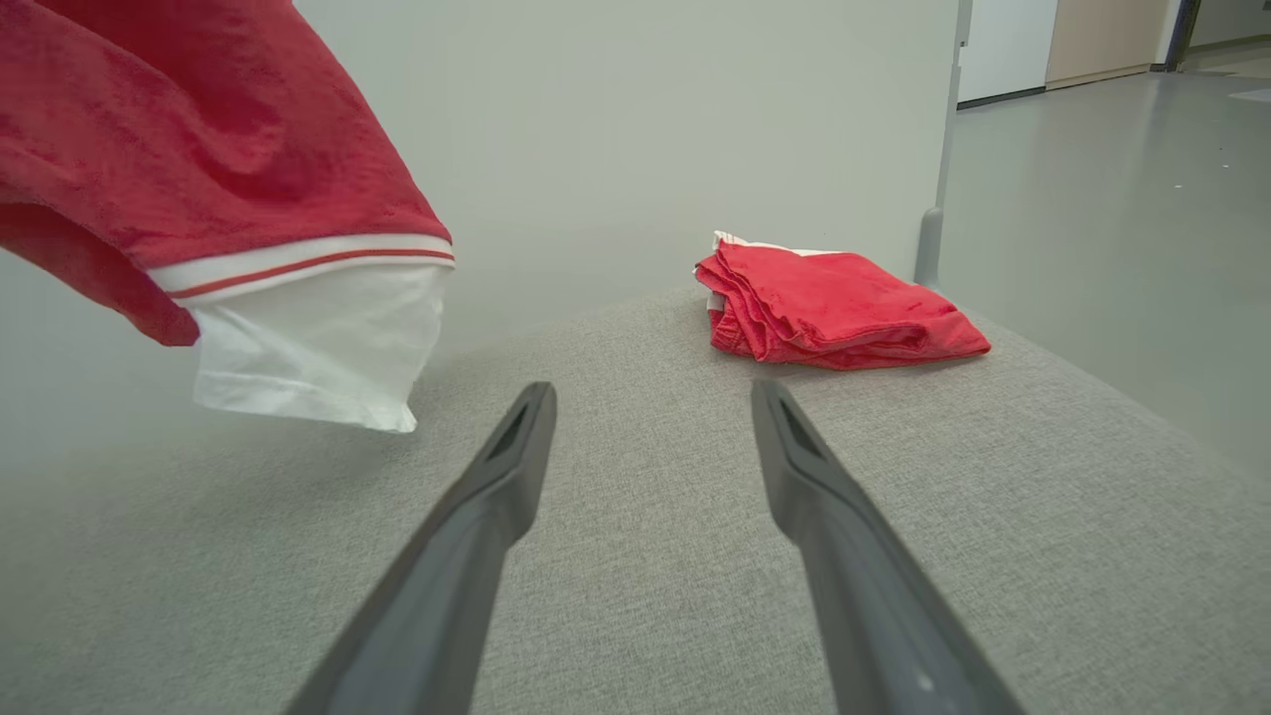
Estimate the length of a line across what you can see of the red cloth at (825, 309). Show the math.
Actual size ≈ 14.9 cm
Edge pixels: (725, 301), (970, 322)
Apparent size = √((970 - 725)² + (322 - 301)²) = 246 px
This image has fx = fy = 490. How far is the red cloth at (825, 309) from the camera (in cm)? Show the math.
Distance from the camera = focal length · actual size / apparent size = 490 · 14.9 / 246 = 29.7 cm
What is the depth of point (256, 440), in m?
0.352
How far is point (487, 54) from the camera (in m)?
0.617
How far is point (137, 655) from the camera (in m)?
0.212
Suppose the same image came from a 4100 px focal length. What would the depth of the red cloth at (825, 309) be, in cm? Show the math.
Distance from the camera = focal length · actual size / apparent size = 4100 · 14.9 / 246 = 248.3 cm
